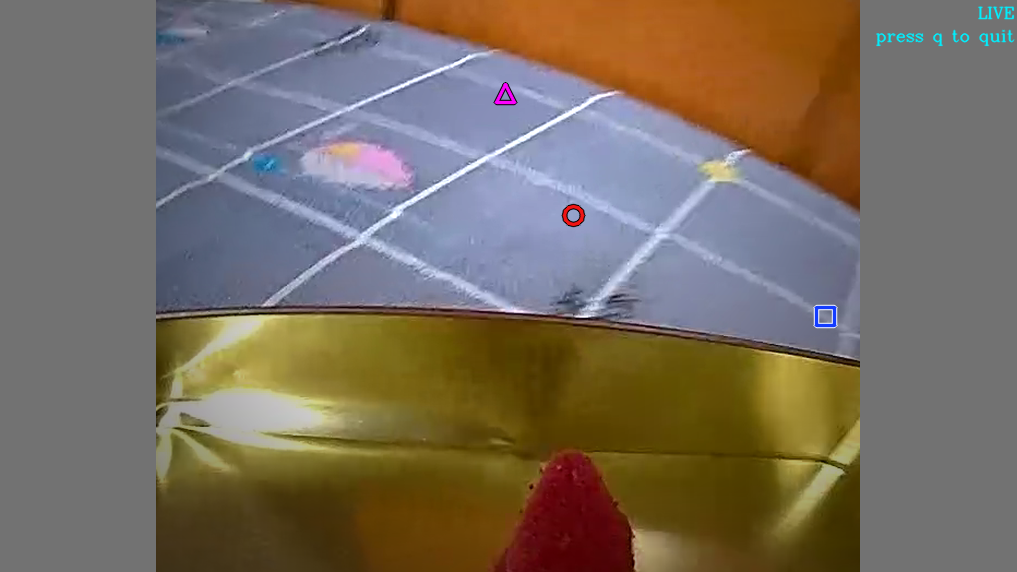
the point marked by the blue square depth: 12.2 inches.
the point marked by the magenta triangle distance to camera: 18.0 inches.
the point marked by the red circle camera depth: 13.3 inches.
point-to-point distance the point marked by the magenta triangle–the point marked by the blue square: 10.3 inches.
